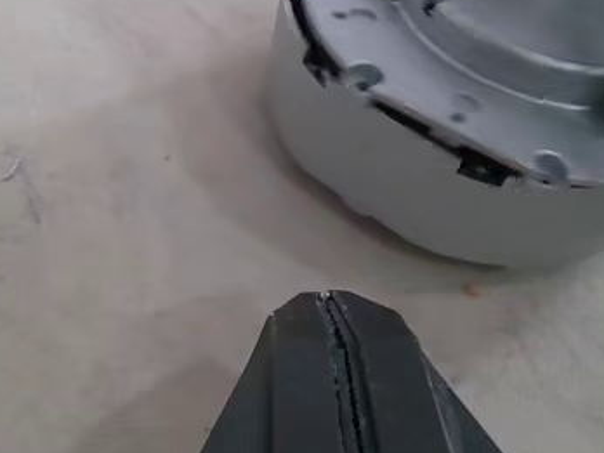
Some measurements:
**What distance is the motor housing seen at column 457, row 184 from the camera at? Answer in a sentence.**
From the viewpoint of this photo, the motor housing seen at column 457, row 184 is 115 mm away.

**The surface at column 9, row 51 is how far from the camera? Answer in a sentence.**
Seen from the camera, the surface at column 9, row 51 lies at a depth of 149 mm.

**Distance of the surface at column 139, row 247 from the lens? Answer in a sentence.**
The distance between the camera and the surface at column 139, row 247 comes out to 121 mm.

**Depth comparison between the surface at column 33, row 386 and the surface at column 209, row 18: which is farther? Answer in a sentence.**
Measured from the camera, the farther of the surface at column 33, row 386 and the surface at column 209, row 18 is the surface at column 209, row 18.

